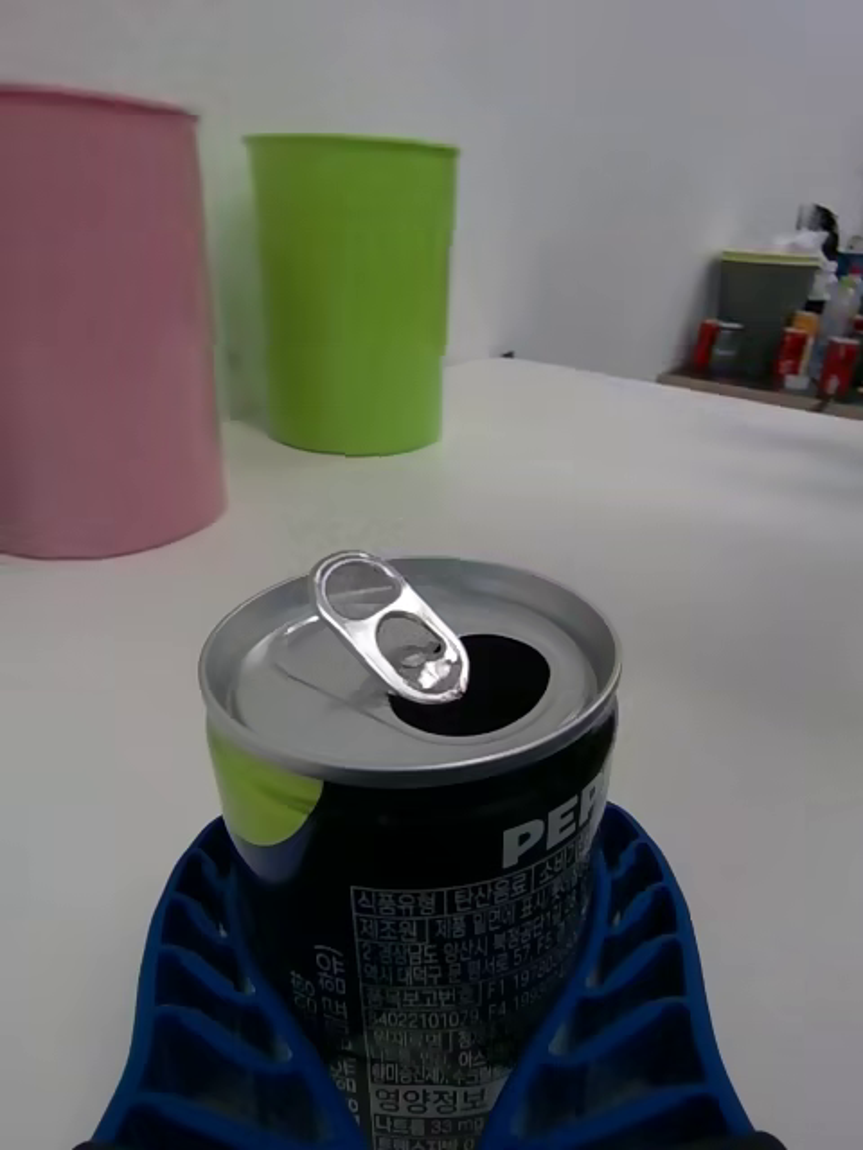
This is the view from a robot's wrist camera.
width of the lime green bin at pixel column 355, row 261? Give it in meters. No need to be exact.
0.14 m.

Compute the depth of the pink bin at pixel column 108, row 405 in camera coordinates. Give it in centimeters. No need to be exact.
37 cm.

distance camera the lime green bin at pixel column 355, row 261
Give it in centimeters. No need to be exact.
51 cm.

